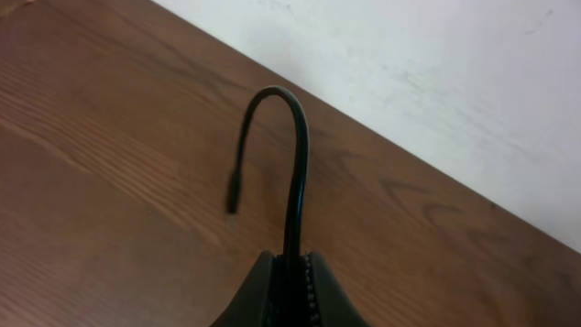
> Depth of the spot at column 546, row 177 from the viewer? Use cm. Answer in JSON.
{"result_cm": 53.0}
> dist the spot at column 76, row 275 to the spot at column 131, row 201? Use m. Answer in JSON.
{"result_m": 0.110}
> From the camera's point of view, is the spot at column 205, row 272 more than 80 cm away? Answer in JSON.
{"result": false}
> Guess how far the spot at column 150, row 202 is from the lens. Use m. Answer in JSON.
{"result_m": 0.438}
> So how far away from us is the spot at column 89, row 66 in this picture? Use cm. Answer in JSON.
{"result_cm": 50.6}
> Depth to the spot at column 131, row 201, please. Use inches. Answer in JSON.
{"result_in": 17.0}
